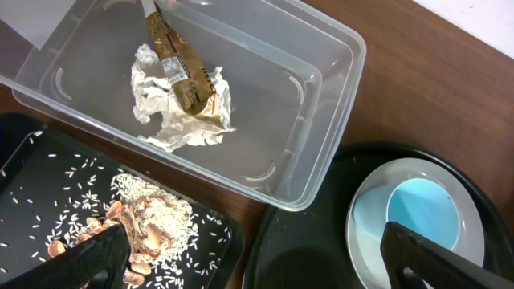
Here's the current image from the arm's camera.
[INFO] distance camera to the white tissue: 26.3 cm
[INFO] tool tip to the blue cup: 25.9 cm
[INFO] the shallow black tray near (299, 257) alignment move from the gripper axis: 4.9 cm to the right / 18.3 cm down
